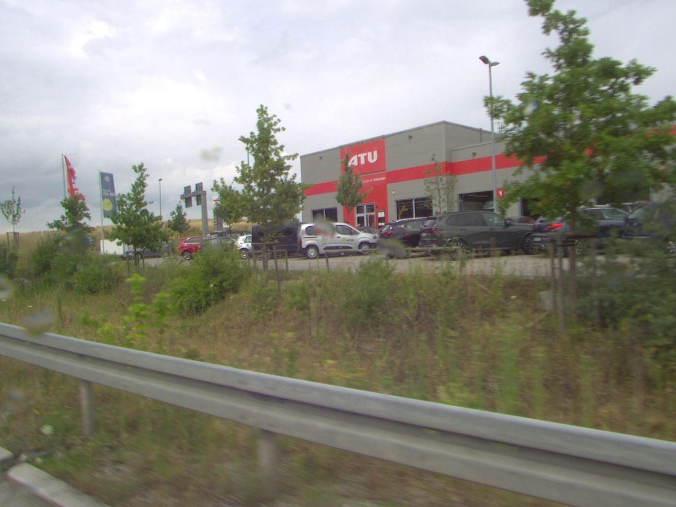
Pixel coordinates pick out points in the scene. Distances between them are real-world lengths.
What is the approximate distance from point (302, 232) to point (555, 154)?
17081 millimetres

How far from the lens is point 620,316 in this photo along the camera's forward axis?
8.57 m

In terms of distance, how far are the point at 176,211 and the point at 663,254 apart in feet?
176

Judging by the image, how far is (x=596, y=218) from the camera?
28.5 feet

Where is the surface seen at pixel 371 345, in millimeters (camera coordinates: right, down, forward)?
(761, 2035, 11199)

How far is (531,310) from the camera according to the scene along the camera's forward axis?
1018 centimetres

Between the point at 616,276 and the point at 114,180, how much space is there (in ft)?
148

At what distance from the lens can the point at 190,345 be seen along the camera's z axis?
14055mm

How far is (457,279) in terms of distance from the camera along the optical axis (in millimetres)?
10100

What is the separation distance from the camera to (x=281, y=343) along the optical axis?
1284 centimetres

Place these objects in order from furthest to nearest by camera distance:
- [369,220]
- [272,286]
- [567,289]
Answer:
[369,220] > [272,286] > [567,289]

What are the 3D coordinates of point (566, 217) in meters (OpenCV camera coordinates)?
(4.10, -0.62, 8.82)

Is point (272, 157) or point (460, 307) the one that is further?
point (272, 157)

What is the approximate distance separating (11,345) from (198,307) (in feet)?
44.1

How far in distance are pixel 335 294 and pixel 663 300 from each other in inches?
274

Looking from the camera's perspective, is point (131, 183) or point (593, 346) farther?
point (131, 183)

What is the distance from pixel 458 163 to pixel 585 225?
3081 cm

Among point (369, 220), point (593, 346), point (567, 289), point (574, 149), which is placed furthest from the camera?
point (369, 220)

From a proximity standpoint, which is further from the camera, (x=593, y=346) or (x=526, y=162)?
(x=526, y=162)

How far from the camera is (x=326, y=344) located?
37.0 feet

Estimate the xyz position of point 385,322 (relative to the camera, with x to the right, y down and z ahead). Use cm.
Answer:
(112, 156, 1147)

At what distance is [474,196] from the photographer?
40.9 m

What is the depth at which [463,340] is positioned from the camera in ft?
28.7
